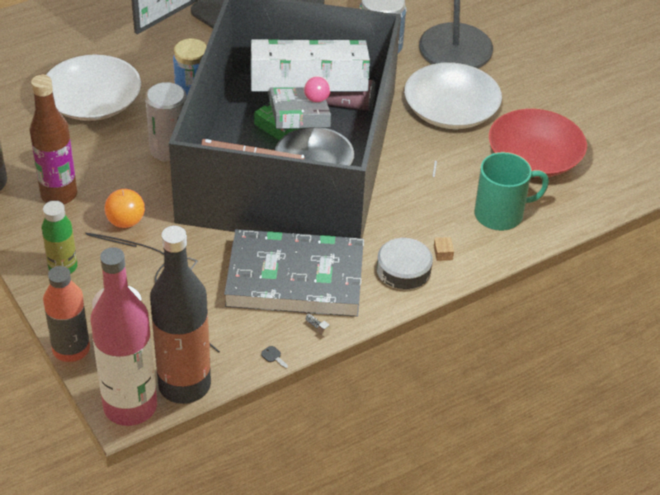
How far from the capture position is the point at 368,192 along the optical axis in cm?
210.9

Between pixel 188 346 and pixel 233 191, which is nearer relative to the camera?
pixel 188 346

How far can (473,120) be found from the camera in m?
2.332

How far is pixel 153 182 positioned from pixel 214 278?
0.239m

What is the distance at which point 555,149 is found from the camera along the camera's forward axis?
7.508ft

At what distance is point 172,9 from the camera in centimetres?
236.5

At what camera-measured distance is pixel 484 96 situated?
7.759 ft

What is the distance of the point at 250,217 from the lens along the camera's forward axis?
6.895 feet

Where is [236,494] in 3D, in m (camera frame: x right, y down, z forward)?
(-0.202, 0.532, 2.889)

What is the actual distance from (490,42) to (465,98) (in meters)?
0.157

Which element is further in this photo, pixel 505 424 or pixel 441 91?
pixel 505 424

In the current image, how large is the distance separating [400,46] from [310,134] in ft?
0.990

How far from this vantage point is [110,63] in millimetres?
2374

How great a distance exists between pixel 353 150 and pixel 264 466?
3.108ft

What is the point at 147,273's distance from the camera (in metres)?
2.064

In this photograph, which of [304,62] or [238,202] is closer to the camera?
[238,202]

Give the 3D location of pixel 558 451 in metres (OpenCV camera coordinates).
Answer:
(0.511, 0.456, 2.996)

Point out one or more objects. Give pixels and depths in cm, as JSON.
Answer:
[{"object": "bottle", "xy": [58, 238], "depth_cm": 199.5}, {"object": "block", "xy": [443, 248], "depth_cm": 209.3}]
